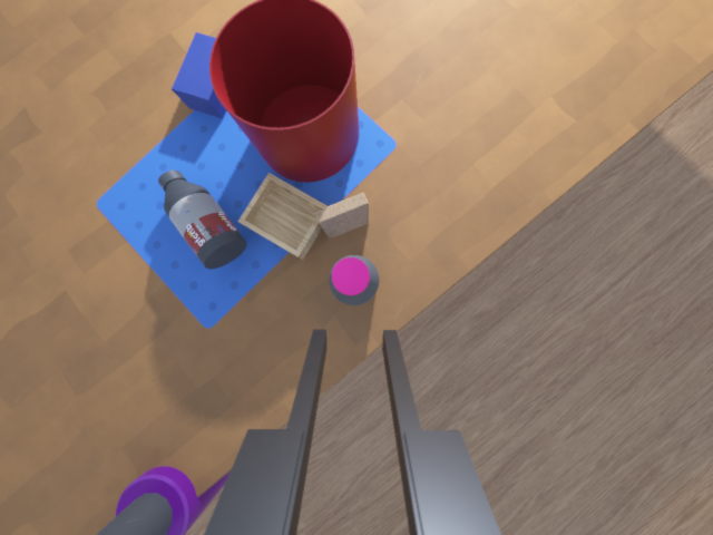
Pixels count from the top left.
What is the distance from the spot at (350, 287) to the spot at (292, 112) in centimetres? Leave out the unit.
30.3
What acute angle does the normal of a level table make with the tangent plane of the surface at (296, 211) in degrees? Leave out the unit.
90
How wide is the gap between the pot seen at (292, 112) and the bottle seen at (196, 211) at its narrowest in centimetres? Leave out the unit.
8.2
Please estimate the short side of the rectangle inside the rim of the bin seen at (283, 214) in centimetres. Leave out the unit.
6.1
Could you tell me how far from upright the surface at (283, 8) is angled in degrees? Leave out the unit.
0
